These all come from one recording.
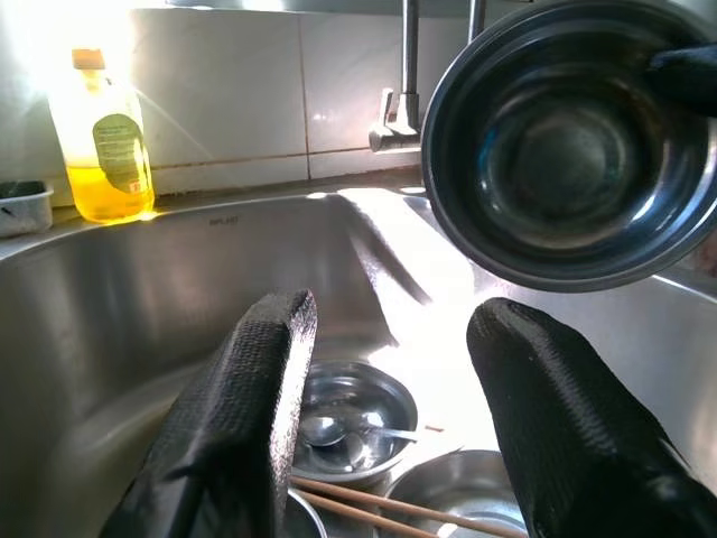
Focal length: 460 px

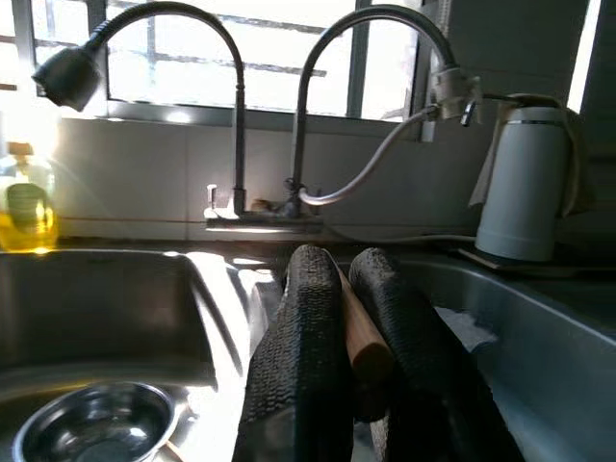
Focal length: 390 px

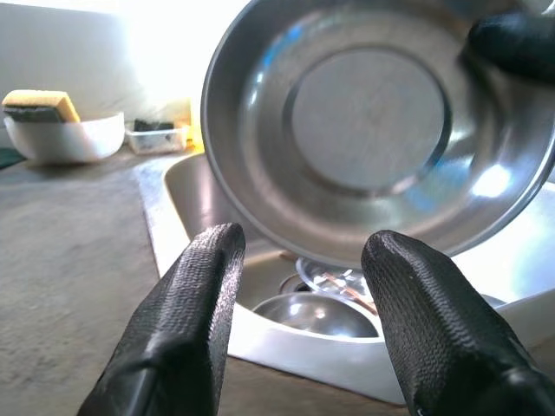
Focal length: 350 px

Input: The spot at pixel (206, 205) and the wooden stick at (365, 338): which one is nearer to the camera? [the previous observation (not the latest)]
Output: wooden stick at (365, 338)
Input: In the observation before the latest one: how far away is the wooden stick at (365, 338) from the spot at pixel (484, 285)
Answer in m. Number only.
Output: 0.576
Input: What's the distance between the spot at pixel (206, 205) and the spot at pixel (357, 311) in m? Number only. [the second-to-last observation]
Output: 0.608
